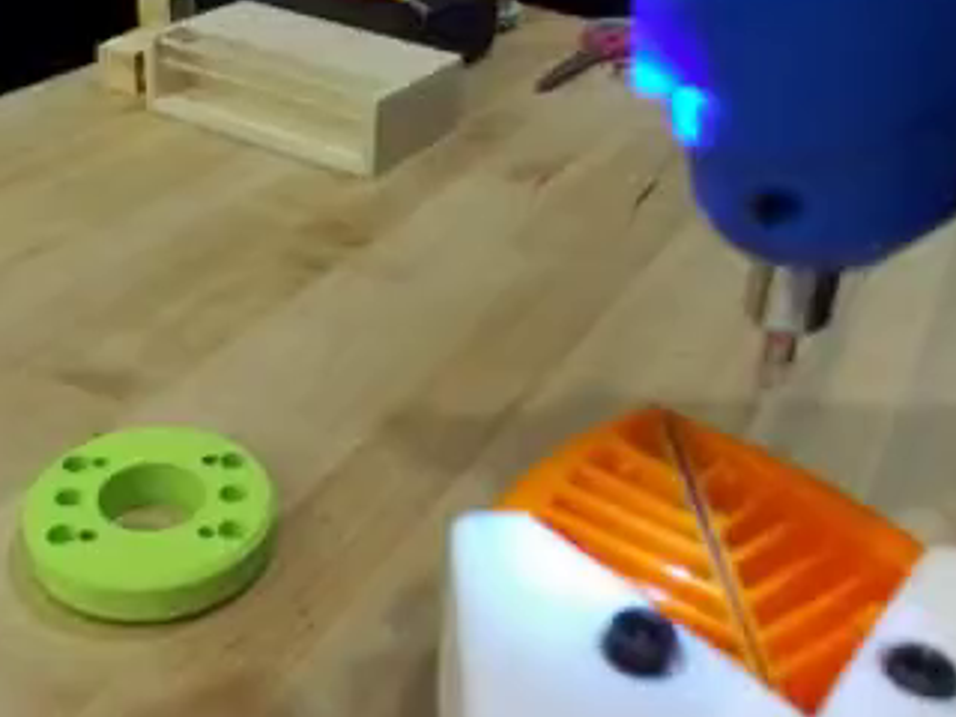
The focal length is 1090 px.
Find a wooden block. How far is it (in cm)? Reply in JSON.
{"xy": [333, 94], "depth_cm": 67.1}
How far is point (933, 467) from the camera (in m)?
0.471
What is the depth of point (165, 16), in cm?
78.4
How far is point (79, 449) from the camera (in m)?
0.407
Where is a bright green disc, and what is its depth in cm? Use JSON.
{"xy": [153, 503], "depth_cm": 40.9}
